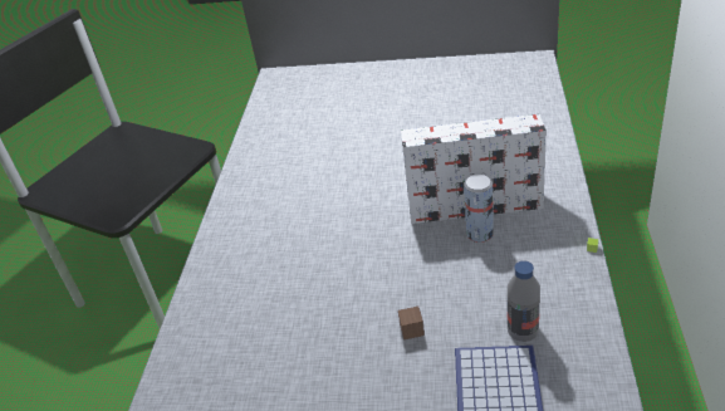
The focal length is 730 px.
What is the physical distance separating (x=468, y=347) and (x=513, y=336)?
0.082 meters

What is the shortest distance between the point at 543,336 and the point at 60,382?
5.052 feet

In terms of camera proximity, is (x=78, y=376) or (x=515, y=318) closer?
(x=515, y=318)

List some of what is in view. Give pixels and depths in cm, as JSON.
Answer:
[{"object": "can", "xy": [479, 208], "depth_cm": 137.6}, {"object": "bottle", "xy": [523, 303], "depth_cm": 118.0}, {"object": "cube", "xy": [411, 322], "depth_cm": 125.4}]

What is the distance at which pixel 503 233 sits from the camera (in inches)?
57.11

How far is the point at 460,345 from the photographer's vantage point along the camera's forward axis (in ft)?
4.103

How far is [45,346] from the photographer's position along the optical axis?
7.552ft

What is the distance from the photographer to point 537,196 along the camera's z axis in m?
1.470

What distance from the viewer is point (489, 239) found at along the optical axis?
1434 millimetres

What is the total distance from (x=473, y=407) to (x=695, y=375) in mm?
1068

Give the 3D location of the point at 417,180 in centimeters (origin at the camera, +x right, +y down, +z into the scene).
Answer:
(10.9, -4.9, 143.5)

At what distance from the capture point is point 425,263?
1.413m

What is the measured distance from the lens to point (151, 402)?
4.073 ft

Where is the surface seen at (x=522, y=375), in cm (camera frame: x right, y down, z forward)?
(25.5, 27.0, 116.7)

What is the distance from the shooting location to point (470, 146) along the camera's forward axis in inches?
54.61

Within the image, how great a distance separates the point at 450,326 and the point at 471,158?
329 millimetres
